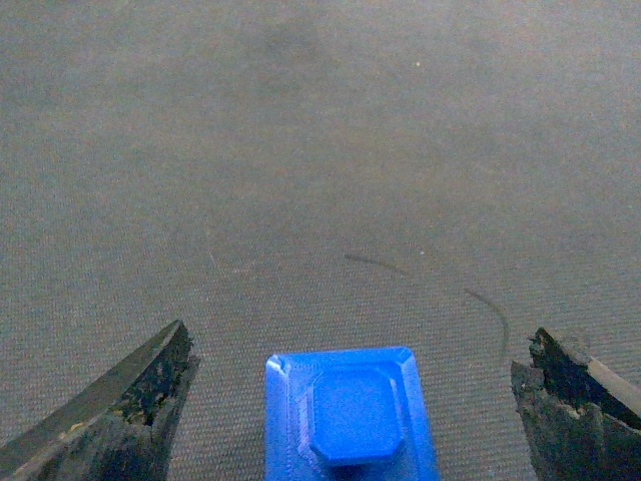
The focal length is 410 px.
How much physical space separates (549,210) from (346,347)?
6.92 inches

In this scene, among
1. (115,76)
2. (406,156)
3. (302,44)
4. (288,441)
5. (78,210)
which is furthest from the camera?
(302,44)

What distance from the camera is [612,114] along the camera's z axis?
0.362 metres

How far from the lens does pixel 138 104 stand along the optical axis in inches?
13.21

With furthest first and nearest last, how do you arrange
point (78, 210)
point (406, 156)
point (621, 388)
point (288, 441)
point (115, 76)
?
point (115, 76) → point (406, 156) → point (78, 210) → point (288, 441) → point (621, 388)

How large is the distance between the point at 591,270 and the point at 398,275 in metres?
0.117

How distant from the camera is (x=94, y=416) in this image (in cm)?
6.5

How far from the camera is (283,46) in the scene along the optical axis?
0.421 metres

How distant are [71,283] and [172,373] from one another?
0.167 m

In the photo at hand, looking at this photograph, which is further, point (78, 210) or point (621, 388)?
point (78, 210)

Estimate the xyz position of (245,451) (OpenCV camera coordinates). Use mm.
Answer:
(-35, 84, 169)

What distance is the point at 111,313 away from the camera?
0.208 m

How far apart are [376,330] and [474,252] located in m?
0.083

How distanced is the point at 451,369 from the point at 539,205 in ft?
0.477

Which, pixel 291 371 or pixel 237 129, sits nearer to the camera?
pixel 291 371

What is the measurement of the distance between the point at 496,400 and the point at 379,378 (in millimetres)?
112

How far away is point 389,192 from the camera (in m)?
0.275

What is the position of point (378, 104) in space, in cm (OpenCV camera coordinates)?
(4.1, -12.7, 35.2)

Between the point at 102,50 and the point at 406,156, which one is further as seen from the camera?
the point at 102,50

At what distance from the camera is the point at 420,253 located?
24.2cm

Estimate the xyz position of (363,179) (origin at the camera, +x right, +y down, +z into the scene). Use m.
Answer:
(0.023, -0.049, 0.283)

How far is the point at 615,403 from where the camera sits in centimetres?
7.0

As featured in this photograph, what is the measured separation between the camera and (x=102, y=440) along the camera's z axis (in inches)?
2.56
